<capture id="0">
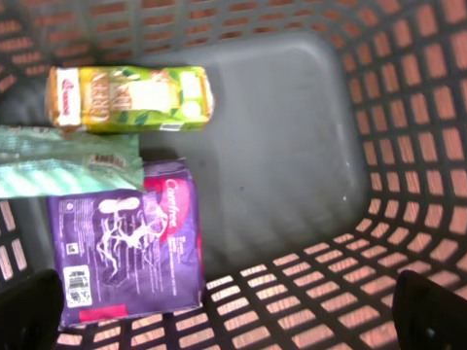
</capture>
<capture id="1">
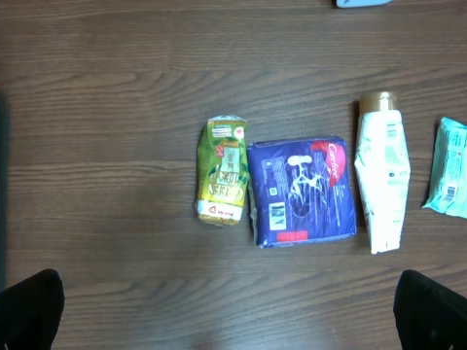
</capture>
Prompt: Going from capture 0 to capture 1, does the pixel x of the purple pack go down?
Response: No.

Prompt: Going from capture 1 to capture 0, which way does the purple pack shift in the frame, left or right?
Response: Left.

